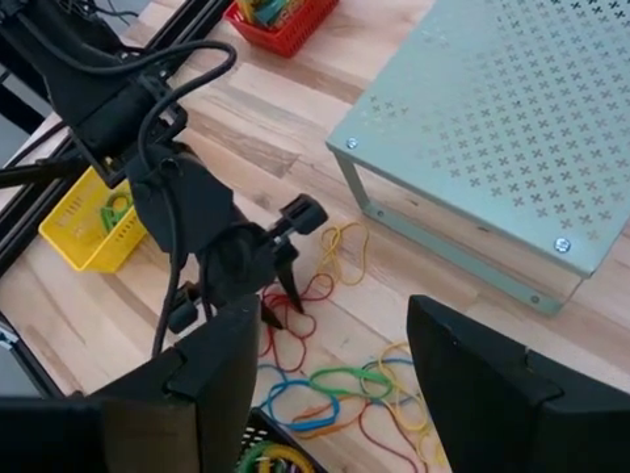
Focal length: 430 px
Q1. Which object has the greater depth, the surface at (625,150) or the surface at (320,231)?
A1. the surface at (320,231)

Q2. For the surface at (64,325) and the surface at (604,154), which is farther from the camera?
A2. the surface at (64,325)

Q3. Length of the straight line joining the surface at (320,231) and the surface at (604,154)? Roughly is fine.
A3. approximately 0.27 m

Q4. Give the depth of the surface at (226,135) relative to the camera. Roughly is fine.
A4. approximately 0.58 m

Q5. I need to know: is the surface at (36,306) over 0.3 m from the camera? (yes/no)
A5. yes

